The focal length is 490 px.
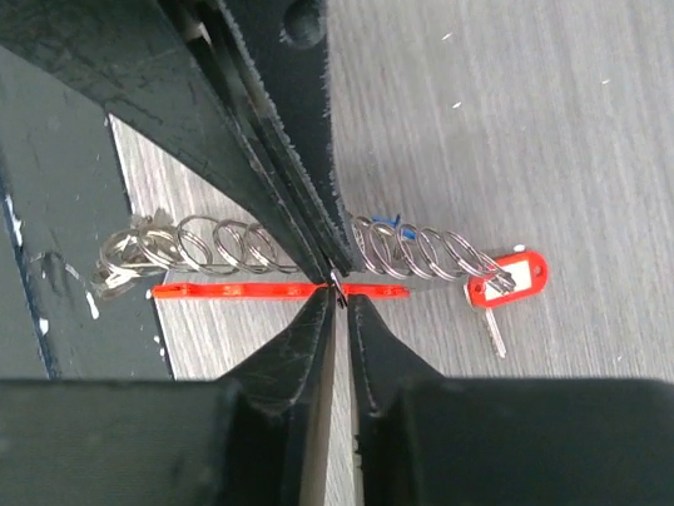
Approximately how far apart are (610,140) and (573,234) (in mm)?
52

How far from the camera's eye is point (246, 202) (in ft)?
0.358

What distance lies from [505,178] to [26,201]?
243 millimetres

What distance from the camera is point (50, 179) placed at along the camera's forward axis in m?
0.246

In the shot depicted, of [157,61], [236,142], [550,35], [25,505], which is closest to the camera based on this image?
[25,505]

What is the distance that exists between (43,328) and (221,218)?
0.108m

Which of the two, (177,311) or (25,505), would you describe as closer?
(25,505)

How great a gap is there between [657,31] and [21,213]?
0.336 m

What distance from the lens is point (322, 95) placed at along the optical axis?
9.3 centimetres

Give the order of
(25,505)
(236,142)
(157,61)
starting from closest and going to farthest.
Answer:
(25,505) → (157,61) → (236,142)

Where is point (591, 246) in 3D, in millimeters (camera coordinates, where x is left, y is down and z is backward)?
(-134, -4, -253)

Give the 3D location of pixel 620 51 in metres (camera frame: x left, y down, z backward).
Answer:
(-0.145, -0.103, -0.244)

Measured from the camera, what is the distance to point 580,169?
0.817ft

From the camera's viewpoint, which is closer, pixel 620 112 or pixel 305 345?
pixel 305 345

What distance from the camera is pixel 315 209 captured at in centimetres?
11.8

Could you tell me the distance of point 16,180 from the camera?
0.246 meters

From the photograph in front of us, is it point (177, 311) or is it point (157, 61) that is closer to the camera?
point (157, 61)

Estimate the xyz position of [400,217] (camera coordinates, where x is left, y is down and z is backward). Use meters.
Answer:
(-0.032, -0.018, -0.249)

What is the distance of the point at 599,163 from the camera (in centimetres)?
24.9

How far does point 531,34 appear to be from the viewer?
9.54 inches

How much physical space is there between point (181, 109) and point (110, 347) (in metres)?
0.206

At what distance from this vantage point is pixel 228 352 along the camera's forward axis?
0.840 feet
